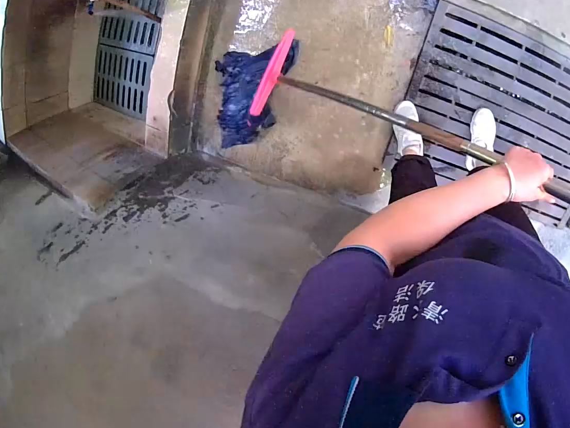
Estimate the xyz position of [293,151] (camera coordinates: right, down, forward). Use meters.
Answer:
(0.031, -0.263, 1.341)

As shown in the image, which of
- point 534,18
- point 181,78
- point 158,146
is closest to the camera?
point 534,18

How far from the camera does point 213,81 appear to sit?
1.30 metres

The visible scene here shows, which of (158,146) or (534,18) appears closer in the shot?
(534,18)

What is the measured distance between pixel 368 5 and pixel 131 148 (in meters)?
1.17

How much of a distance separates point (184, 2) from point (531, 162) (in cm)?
118.4

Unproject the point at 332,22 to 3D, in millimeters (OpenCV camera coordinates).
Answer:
(144, -712, 1041)

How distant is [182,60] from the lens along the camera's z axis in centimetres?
111.9

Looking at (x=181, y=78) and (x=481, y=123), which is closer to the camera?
(x=481, y=123)

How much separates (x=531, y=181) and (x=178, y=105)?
1278mm

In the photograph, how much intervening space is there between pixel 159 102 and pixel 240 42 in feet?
1.35

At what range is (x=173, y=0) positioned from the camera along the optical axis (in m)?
0.96

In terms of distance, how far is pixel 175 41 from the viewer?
1.05m

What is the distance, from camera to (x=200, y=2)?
102.8 cm

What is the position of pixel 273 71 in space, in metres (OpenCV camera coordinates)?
(-0.059, -0.482, 1.026)

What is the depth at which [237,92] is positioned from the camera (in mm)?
1264

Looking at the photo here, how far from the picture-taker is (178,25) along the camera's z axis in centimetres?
101.8

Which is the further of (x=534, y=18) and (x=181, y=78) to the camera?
(x=181, y=78)

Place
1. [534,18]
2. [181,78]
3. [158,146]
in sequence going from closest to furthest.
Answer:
[534,18], [181,78], [158,146]

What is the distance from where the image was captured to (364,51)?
105.7 centimetres

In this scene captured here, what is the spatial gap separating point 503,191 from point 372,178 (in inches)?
37.64

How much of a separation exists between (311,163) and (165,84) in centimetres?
69.7

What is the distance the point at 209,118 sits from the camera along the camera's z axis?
1.41m
